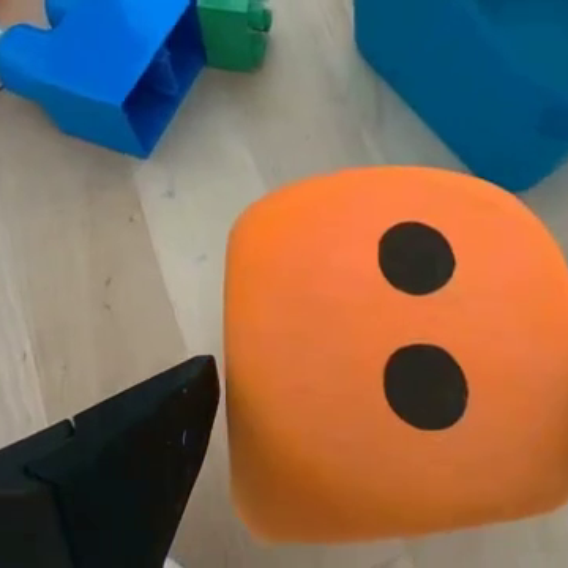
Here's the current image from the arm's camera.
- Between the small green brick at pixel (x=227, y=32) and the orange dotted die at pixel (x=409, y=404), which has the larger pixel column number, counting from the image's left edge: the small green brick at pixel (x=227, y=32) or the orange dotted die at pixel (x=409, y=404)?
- The orange dotted die.
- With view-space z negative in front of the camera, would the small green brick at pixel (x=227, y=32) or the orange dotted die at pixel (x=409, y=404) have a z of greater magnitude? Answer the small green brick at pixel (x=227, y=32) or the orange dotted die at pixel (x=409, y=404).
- The small green brick.
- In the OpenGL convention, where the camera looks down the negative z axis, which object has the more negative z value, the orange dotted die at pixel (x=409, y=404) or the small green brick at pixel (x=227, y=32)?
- The small green brick.
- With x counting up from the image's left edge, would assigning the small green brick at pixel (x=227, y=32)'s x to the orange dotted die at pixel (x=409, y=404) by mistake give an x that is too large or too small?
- Too small.
